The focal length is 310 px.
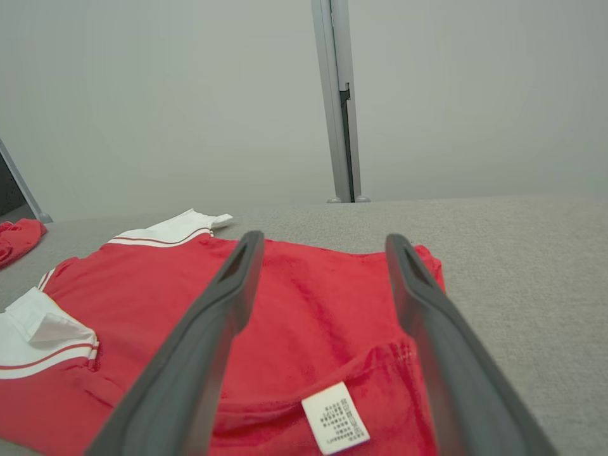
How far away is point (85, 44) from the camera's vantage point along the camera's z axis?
719 millimetres

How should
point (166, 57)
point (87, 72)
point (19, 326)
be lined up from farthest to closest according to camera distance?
point (87, 72), point (166, 57), point (19, 326)

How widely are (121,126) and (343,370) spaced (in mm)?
863

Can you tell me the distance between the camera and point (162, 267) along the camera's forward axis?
1.156 ft

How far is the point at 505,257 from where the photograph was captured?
0.916 ft

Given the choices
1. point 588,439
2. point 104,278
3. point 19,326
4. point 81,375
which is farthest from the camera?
point 104,278

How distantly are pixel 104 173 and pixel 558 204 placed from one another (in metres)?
1.040

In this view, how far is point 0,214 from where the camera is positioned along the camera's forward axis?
1.749 meters

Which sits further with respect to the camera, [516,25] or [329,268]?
[516,25]

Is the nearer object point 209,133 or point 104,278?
point 104,278

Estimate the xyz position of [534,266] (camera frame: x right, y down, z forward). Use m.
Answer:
(0.209, 0.035, 0.261)

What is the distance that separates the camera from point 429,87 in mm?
584

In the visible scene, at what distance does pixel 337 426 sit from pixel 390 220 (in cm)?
26.8

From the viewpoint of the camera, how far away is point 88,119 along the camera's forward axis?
0.821 m

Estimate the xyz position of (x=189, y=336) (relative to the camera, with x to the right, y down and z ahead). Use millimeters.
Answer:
(-25, 23, 69)

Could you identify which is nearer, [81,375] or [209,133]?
[81,375]

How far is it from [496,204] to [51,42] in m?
1.004

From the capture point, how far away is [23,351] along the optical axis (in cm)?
26.5

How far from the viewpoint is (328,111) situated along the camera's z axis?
66.3 centimetres

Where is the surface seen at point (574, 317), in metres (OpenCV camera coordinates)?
(0.201, 0.067, 0.209)

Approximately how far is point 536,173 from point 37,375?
0.821 meters

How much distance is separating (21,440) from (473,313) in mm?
330

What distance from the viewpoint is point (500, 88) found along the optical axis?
0.553m
